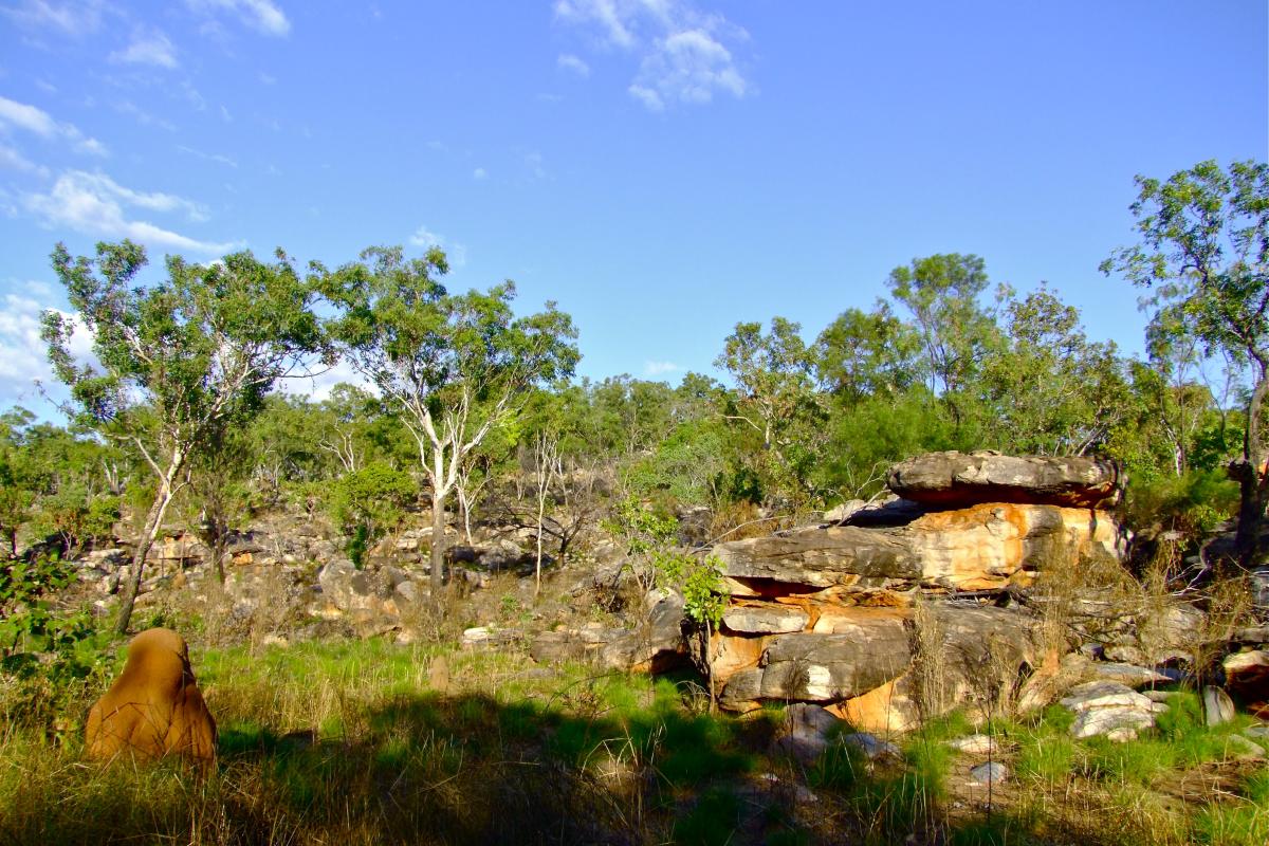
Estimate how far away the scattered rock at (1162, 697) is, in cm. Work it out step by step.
Edge pixels: (1141, 692), (1177, 695)
Actual size ~ 32.7 cm
Size in the image = sqrt((1177 - 1141)**2 + (695 - 692)**2) = 36 px
Focal length ~ 680 px
Depth = focal length * actual size / size in the image = 680 * 32.7 / 36 = 617.7 cm
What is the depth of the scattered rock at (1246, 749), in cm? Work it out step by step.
Edge pixels: (1227, 735), (1264, 759)
Actual size ~ 32.6 cm
Size in the image = sqrt((1264 - 1227)**2 + (759 - 735)**2) = 44 px
Depth = focal length * actual size / size in the image = 680 * 32.6 / 44 = 503.8 cm
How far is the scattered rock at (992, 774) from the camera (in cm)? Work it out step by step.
Edge pixels: (971, 776), (1009, 770)
Actual size ~ 28.8 cm
Size in the image = sqrt((1009 - 971)**2 + (776 - 770)**2) = 38 px
Depth = focal length * actual size / size in the image = 680 * 28.8 / 38 = 515.4 cm
